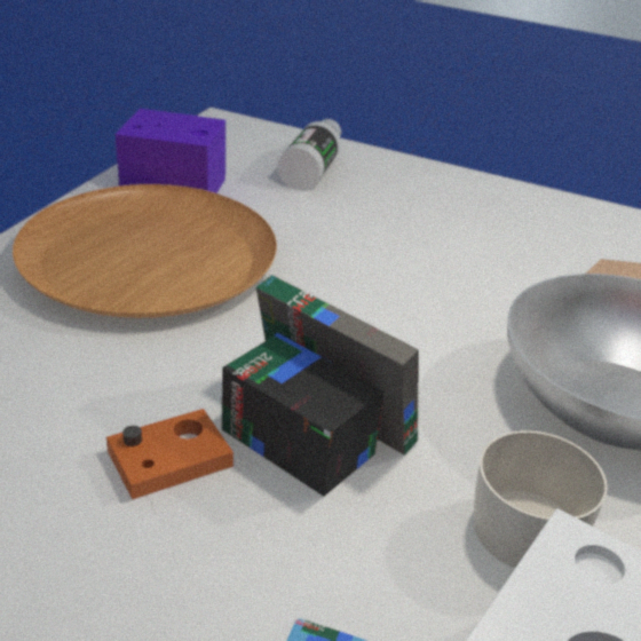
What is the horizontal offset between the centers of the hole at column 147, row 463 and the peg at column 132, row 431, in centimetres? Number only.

3

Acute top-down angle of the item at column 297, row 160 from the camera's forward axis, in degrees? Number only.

14

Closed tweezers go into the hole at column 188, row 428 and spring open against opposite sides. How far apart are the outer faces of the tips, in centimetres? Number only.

2

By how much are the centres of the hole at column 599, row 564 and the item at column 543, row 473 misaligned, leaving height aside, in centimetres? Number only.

9

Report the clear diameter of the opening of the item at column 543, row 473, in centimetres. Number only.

8

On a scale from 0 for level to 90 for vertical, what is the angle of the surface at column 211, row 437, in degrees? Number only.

0

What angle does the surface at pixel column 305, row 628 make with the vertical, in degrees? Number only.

90

